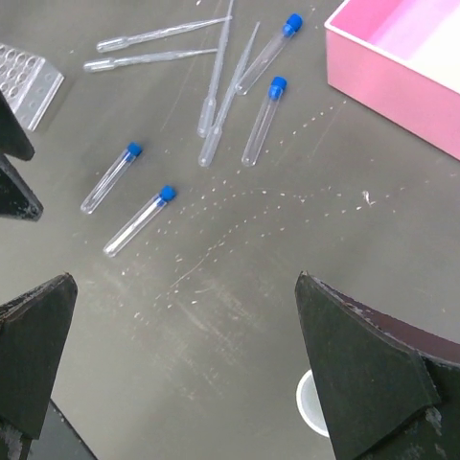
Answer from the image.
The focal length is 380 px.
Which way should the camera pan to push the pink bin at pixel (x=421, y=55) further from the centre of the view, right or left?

left

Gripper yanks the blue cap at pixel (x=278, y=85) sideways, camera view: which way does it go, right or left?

left

